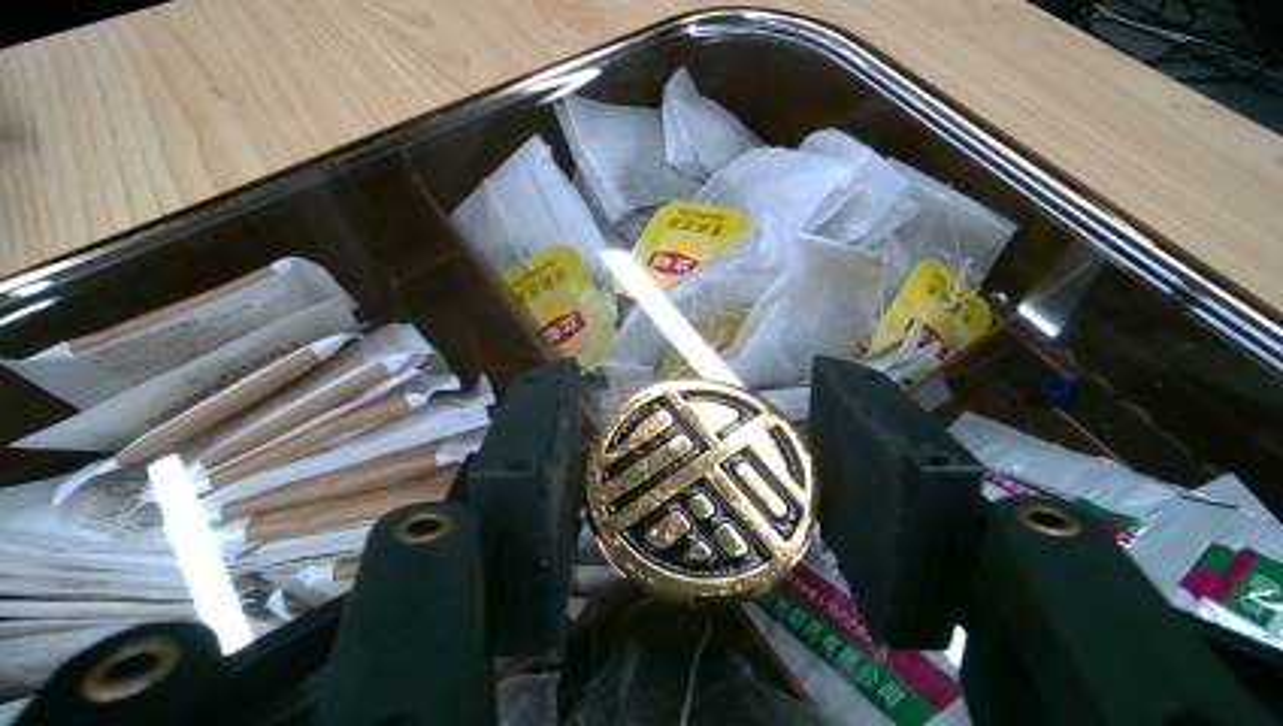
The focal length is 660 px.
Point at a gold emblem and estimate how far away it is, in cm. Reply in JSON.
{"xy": [700, 482], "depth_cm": 8.6}
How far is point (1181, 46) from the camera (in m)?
1.37
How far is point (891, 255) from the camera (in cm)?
17.6
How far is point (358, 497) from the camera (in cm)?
13.2
